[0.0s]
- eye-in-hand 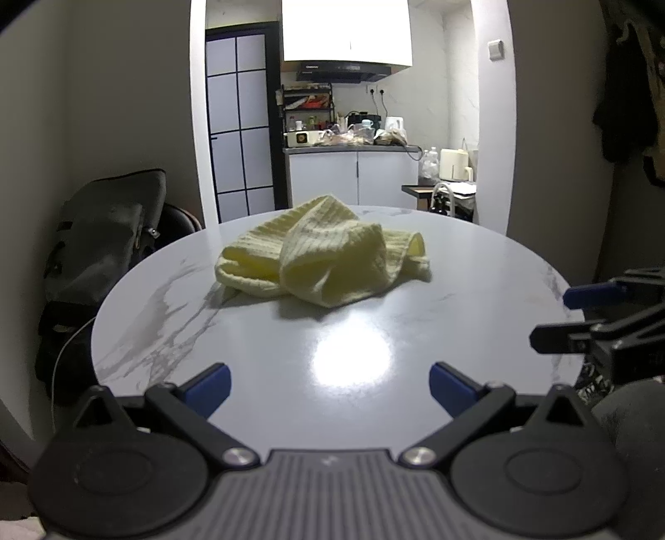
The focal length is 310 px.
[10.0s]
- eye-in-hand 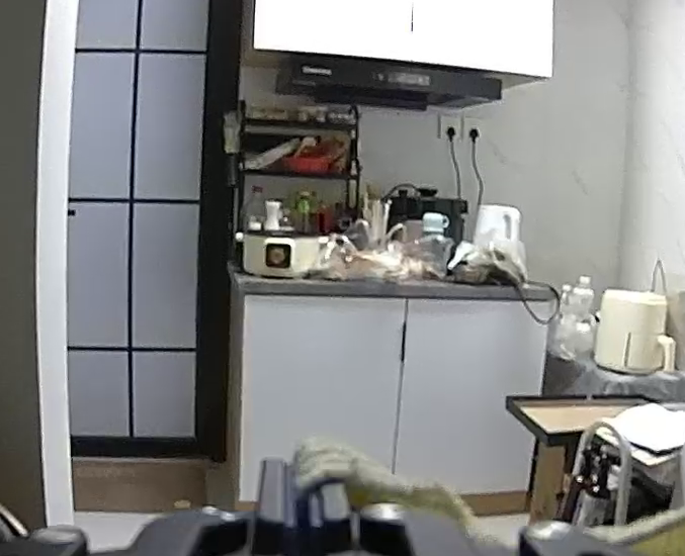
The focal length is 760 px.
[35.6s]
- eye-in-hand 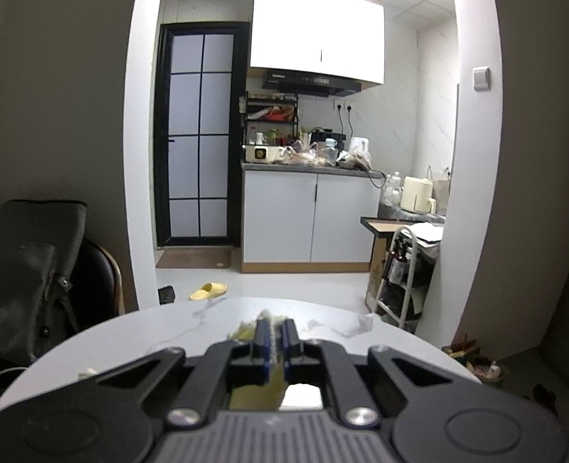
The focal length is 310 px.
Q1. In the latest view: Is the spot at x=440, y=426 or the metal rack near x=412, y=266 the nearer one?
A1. spot at x=440, y=426

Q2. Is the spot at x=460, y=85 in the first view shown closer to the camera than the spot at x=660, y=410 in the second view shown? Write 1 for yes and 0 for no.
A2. 0

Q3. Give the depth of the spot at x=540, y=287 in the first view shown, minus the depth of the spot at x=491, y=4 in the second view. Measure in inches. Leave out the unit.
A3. -77.0

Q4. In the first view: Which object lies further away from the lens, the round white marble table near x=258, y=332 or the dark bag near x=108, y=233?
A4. dark bag

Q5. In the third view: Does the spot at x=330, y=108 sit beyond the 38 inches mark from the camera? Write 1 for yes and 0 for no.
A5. 1

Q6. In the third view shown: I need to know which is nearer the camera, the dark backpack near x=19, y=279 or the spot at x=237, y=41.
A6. dark backpack near x=19, y=279

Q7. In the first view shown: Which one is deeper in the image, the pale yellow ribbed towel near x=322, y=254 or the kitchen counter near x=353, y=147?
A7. kitchen counter

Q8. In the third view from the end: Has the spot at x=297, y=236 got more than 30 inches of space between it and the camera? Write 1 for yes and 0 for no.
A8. 0

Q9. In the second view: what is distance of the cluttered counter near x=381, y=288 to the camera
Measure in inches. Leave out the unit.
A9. 85.7

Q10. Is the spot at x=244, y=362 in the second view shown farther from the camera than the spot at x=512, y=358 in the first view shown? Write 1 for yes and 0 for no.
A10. 1

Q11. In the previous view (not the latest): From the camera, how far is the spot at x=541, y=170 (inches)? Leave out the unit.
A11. 108.0

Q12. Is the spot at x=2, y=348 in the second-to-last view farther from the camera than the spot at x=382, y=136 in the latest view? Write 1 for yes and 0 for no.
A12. 0

